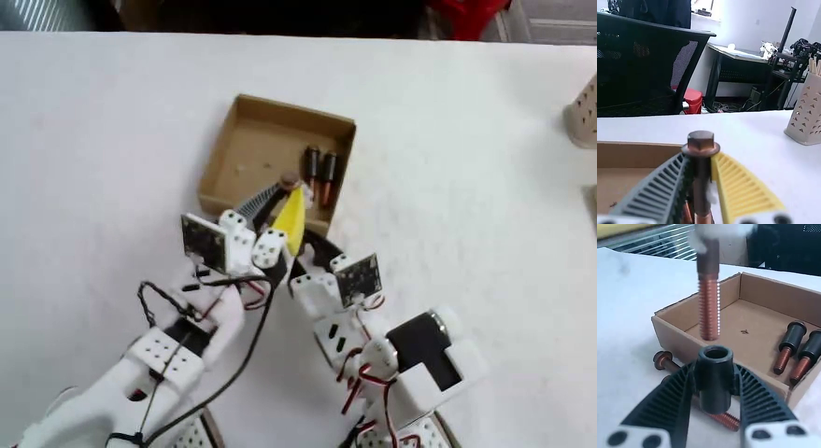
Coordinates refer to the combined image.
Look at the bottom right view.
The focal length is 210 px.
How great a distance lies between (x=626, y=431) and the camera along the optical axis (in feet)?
0.26

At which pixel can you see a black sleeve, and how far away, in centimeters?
[714, 377], 11.6 centimeters

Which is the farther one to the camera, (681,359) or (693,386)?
(681,359)

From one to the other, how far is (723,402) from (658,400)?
4.5cm

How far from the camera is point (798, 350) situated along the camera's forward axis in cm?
24.4

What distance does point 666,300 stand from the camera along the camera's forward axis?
15.28 inches

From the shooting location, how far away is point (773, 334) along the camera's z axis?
275 millimetres

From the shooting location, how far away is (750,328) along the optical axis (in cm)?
29.1

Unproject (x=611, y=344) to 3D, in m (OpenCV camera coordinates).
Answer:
(-0.130, 0.011, 0.290)

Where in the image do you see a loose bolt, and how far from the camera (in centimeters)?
(664, 362), 23.1 centimeters

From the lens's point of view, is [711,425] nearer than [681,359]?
Yes

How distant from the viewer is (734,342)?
27.2 centimetres

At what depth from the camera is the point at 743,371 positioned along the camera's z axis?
0.399 feet

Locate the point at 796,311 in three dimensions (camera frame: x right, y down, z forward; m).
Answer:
(0.119, -0.034, 0.283)

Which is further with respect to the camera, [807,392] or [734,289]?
[734,289]

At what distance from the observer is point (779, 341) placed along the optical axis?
0.26 meters

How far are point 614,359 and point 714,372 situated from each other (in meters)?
0.19

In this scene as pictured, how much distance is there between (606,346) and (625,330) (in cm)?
3.7

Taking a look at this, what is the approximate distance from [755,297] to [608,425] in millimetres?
252
